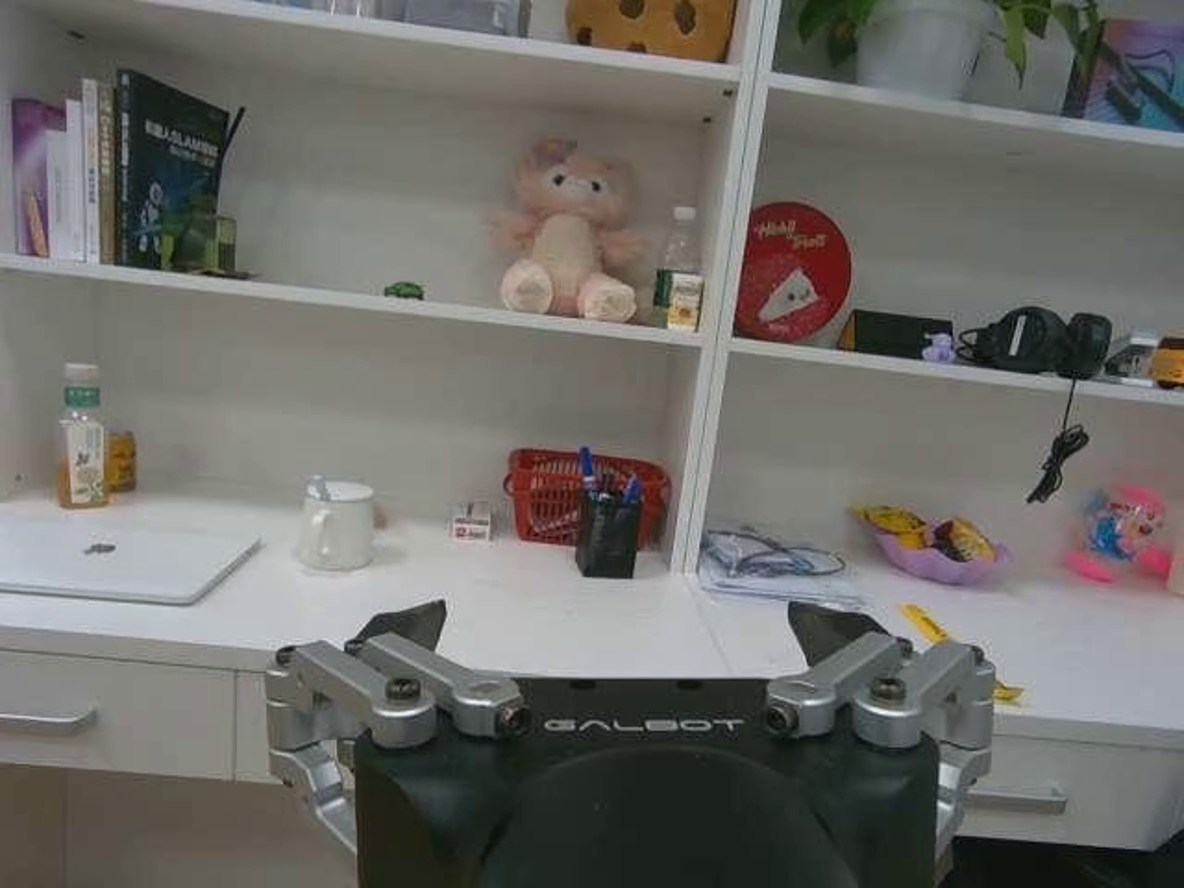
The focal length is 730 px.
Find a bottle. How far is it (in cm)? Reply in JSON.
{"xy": [80, 426], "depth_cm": 100.8}
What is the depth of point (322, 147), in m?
1.163
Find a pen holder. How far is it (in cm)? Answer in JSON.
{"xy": [611, 522], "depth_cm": 99.7}
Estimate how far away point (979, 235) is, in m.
1.228
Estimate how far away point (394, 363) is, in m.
1.234
